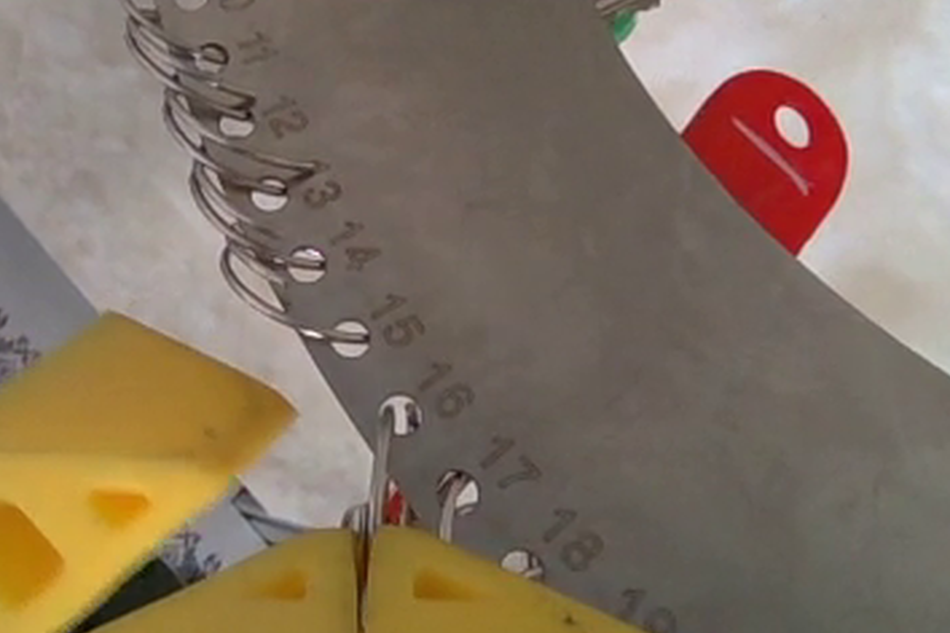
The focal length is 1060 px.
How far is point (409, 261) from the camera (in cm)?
13.6
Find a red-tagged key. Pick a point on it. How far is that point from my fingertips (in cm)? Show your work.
Where the fingertips would meet: pixel (364, 584), depth ≈ 9.3 cm
Red-tagged key: pixel (774, 154), depth ≈ 21.6 cm
Forward = object depth − fingertip depth = 21.6 − 9.3 = 12.3 cm
Right of the fingertips ≈ 8.5 cm
Down from the fingertips ≈ -4.2 cm
Straight-line distance = √(forward² + right² + down²) = √(12.3² + 8.5² + (-4.2)²) = 15.5 cm
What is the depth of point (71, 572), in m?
0.11
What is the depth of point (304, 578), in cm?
8.1
